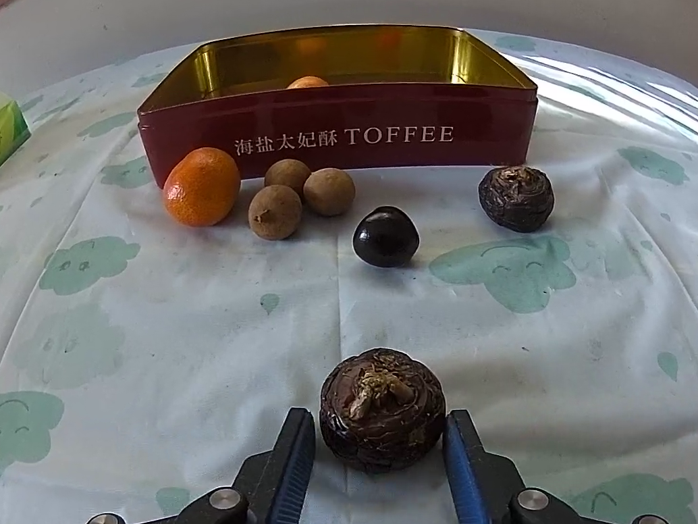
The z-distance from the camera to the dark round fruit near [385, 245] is 163 mm.
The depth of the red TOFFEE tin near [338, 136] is 211 mm.
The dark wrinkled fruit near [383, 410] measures 36 mm across.
